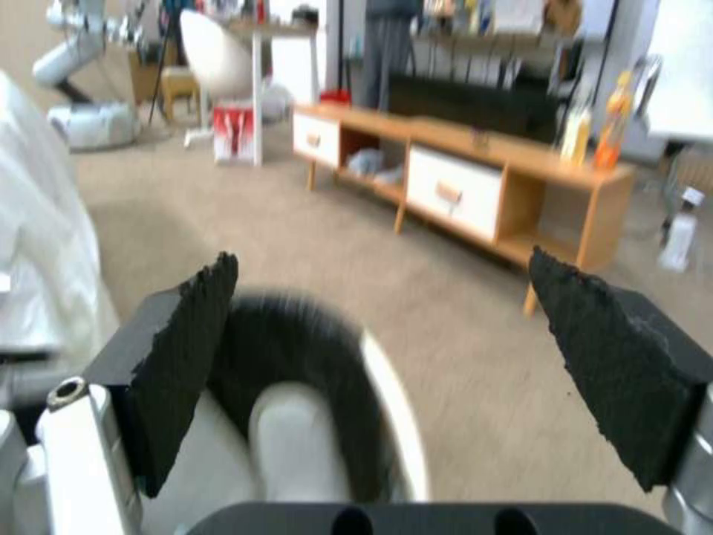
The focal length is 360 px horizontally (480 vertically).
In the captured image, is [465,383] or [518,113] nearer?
[465,383]

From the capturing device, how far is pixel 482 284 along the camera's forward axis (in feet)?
4.67

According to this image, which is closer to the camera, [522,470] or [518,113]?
[522,470]

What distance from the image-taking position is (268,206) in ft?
6.60

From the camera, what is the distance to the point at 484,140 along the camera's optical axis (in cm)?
145.2

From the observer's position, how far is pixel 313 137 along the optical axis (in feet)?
6.90

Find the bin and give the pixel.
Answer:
(297,356)

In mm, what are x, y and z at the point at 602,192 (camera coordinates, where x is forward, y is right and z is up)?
(1063, 721, 170)

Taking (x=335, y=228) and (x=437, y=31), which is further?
(x=437, y=31)

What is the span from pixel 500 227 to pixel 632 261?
0.80 meters

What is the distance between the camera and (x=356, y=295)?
1330mm

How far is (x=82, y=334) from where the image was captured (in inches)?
23.40

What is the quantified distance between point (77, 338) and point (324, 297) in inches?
31.43

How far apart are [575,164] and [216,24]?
2.51 meters

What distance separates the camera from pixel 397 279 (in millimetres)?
1430

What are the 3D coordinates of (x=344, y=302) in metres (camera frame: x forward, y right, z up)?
(1.289, -0.046, -0.090)

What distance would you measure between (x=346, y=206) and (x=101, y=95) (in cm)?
251.3

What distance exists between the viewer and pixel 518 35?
240.5cm
